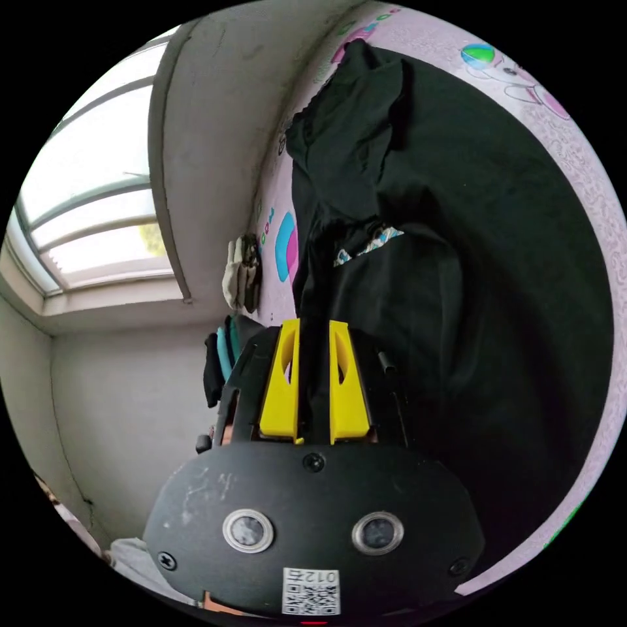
Q: Quick one: depth of point 216,319? A rough figure will do. Spell it out.
A: One hundred fifty-nine centimetres
Q: How far away from the viewer does point 168,355 sit? A rough figure will do. Spell it out.
A: One hundred thirty-five centimetres
Q: Looking from the camera, how much further away is point 218,221 than point 394,198? A rough figure will do. Spell it out.
A: Sixty centimetres
Q: Order point 452,386 and point 178,208 by distance to the camera: which is closest?
A: Point 452,386
Q: For this image, determine the depth of point 385,394. A rough figure will do. Spell it out.
A: Seven centimetres
Q: How far does point 216,319 sit from point 218,221? A rough figure will do. Spell it out.
A: One hundred thirteen centimetres
Q: How far would I have to move to get from point 168,355 to point 394,198 in a straight line? A rough figure will do. Spell it out.
A: One hundred ninety-one centimetres
